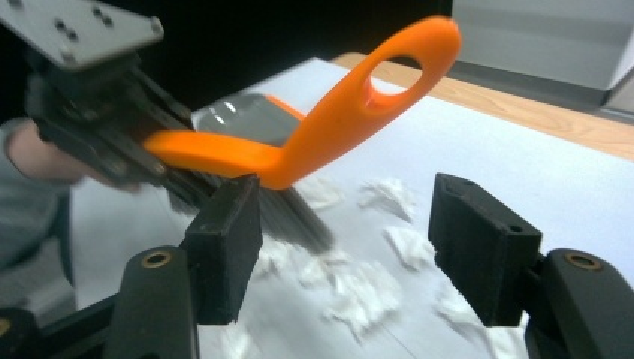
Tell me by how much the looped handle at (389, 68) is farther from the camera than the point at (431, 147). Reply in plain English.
The additional distance from the camera to the looped handle at (389, 68), beyond the point at (431, 147), is 22.5 cm.

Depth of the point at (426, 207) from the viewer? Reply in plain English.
The distance from the camera to the point at (426, 207) is 32.1 cm.

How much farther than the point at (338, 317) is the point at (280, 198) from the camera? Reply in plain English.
Subtracting the depth of the point at (338, 317) from that of the point at (280, 198) gives 10.8 cm.

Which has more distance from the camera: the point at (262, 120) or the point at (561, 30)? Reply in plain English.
Between the point at (561, 30) and the point at (262, 120), the more distant from the lens is the point at (561, 30).

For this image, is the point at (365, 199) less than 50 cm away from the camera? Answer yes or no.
yes

